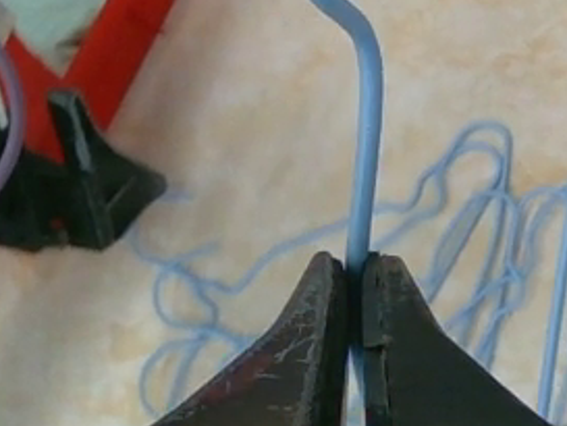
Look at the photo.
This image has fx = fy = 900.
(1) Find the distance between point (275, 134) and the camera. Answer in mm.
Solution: around 681 millimetres
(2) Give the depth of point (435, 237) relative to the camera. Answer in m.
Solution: around 0.604 metres
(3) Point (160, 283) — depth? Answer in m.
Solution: around 0.680 metres
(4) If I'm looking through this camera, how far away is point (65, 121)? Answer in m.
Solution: around 0.534 metres
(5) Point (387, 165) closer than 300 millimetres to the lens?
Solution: no
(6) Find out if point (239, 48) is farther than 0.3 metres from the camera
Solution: yes
